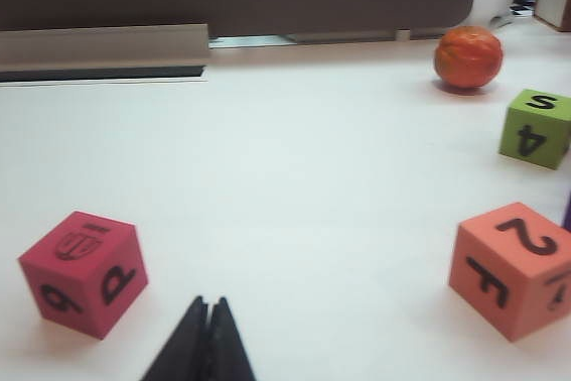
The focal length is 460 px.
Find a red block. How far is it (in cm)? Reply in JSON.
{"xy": [86, 272], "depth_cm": 26.2}
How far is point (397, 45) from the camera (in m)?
0.74
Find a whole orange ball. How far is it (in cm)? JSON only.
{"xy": [468, 58], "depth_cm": 53.6}
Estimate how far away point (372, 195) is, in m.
0.39
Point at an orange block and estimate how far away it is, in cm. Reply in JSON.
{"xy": [515, 270], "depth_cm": 24.7}
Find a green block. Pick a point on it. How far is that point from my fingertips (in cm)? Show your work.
Where the fingertips would meet: pixel (211, 316), depth: about 9.6 cm
Green block: pixel (537, 127), depth: about 40.5 cm
Forward = object depth - fingertip depth = 40.5 - 9.6 = 30.9 cm
Right of the fingertips: about 25.8 cm
Down from the fingertips: about -4.6 cm
Distance = sqrt(forward^2 + right^2 + down^2) = sqrt(30.9^2 + 25.8^2 + (-4.6)^2) = 40.5 cm
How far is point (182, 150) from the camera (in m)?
0.48
